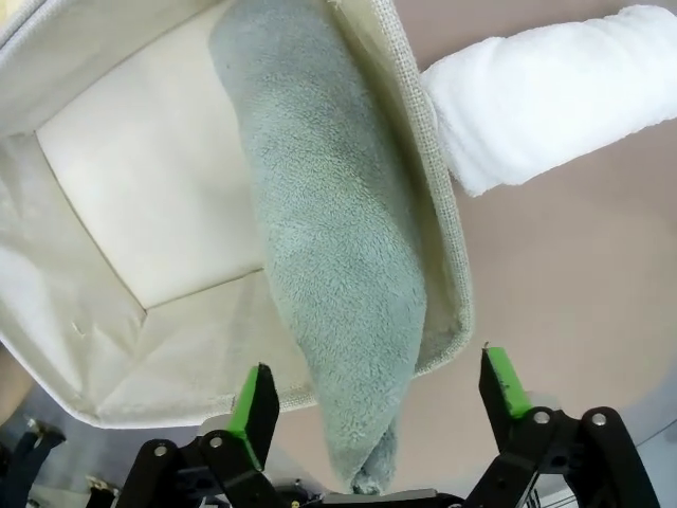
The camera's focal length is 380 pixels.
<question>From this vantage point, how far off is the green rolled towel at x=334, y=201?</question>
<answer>approx. 149 mm</answer>
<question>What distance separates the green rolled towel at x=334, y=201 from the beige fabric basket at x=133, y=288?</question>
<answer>approx. 256 mm</answer>
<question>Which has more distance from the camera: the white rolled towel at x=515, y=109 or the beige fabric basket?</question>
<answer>the beige fabric basket</answer>
